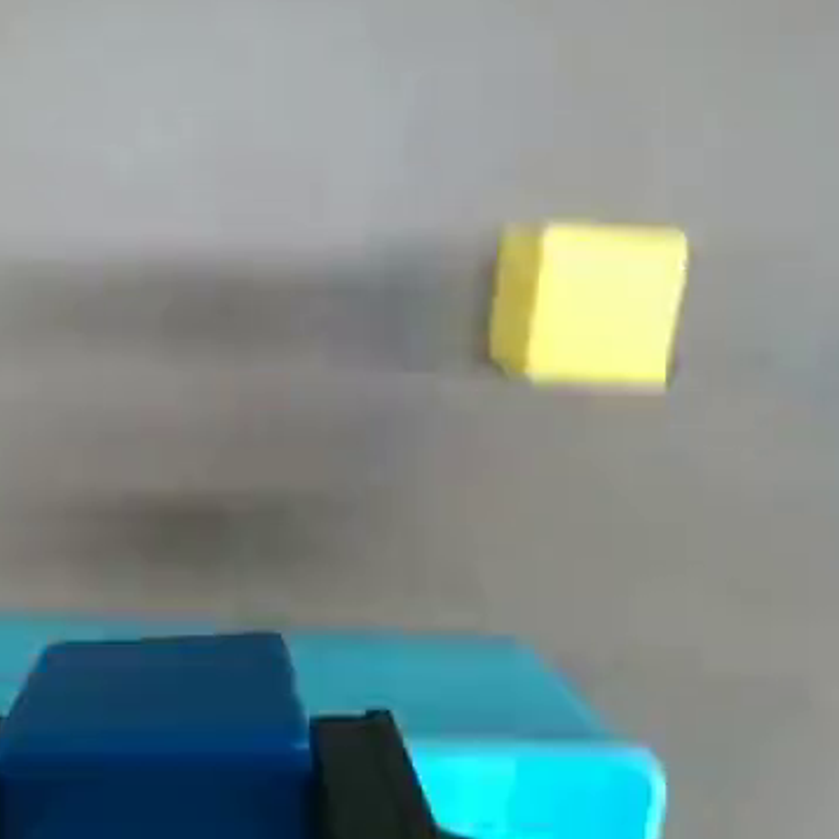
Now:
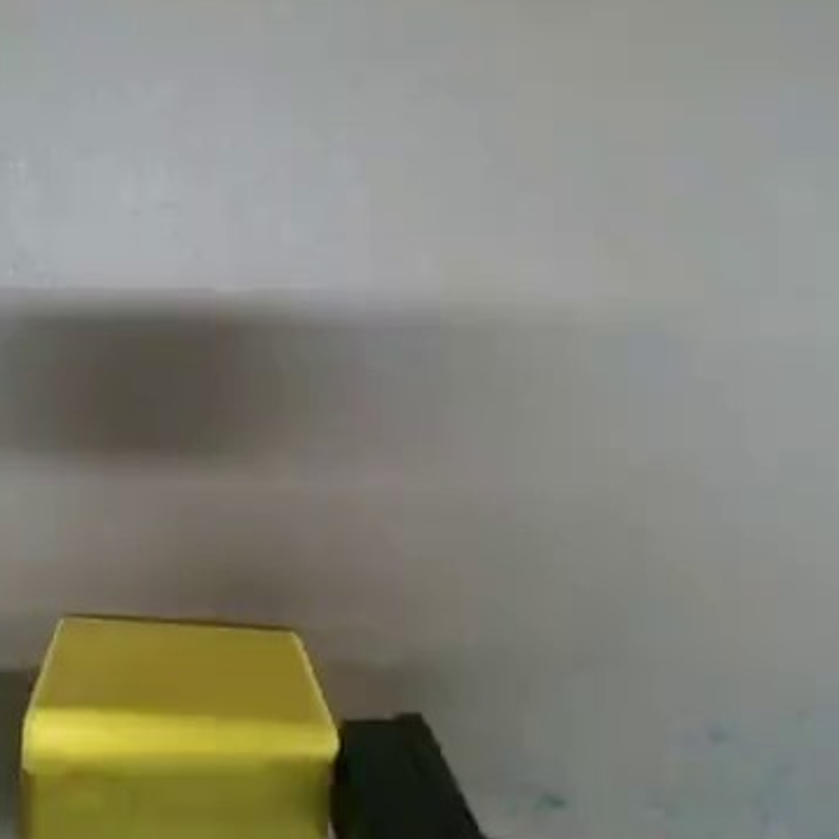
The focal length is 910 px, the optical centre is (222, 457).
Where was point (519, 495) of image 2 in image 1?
[758, 139]
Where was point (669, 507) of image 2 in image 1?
out of view
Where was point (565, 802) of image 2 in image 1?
[771, 324]
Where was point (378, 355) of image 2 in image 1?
[687, 58]
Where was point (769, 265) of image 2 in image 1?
out of view
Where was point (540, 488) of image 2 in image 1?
[770, 135]
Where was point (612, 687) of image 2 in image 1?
[803, 254]
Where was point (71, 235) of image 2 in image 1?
out of view
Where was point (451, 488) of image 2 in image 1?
[721, 135]
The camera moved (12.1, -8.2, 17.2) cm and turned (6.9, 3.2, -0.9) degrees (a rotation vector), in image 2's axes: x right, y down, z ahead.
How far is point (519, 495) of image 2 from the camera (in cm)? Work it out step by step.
Match in image 1: (758, 139)
Lens distortion: small
With the camera's turn undone = (758, 139) rotated by (-6.9, -3.2, 0.9) degrees = (679, 272)
Disparity in y = 272 - 495 = -223 px
Pixels from centre = 272 - 457 = -185 px
Depth = (focal length × move down - pixels from centre × move ahead) / disparity = (910 × (-8.2) - (-185) × 17.2) / (-223) = (-7462 - (-3182)) / (-223) = -4280 / (-223) = 19.2 cm
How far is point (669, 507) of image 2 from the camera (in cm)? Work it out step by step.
Match in image 1: out of view, so can't triangulate
Depth by eye ≈ 18.9 cm
